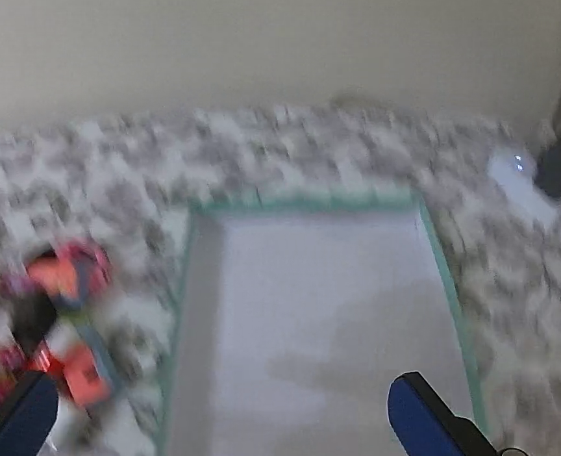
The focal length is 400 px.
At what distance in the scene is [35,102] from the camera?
0.58 metres

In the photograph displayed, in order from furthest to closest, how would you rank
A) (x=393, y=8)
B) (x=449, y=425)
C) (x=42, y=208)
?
(x=393, y=8) → (x=42, y=208) → (x=449, y=425)

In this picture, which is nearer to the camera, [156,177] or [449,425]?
[449,425]

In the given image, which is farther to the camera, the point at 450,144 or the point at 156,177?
the point at 450,144

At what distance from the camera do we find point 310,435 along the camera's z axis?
26.2 cm

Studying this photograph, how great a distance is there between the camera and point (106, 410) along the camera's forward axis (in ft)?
0.89

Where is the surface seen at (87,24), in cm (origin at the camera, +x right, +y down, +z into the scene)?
(-27.6, -31.5, 49.6)

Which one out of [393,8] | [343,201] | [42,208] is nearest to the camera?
[343,201]

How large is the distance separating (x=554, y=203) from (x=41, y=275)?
1.847ft

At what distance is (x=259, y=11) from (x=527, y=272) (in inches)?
18.41

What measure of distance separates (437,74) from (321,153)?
0.838ft

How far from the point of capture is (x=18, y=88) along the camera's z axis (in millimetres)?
555

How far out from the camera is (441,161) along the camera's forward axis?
0.48 m

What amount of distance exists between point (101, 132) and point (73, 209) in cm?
16.6

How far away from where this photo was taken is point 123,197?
1.440 ft

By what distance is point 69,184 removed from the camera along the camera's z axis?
46.0cm

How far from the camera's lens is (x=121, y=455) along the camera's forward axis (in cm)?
24.5

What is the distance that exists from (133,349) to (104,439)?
0.272 feet

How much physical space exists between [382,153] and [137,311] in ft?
1.13

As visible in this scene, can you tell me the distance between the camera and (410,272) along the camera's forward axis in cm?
36.3

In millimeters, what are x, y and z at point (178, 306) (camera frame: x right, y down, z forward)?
(-83, 64, 315)

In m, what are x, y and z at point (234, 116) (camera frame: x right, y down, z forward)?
(-0.063, -0.158, 0.550)

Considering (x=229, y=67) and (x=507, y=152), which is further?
(x=229, y=67)
